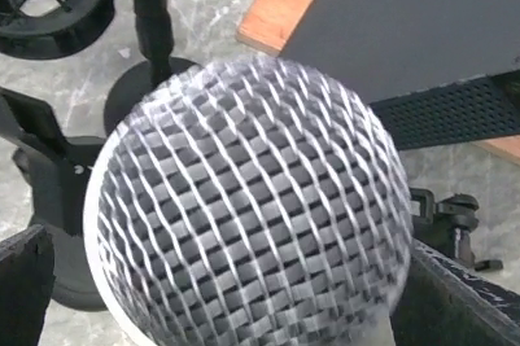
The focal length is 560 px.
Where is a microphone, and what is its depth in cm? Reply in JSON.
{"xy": [249, 204], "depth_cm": 10.1}
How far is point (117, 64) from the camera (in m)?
0.51
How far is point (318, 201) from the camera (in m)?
0.10
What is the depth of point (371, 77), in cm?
32.8
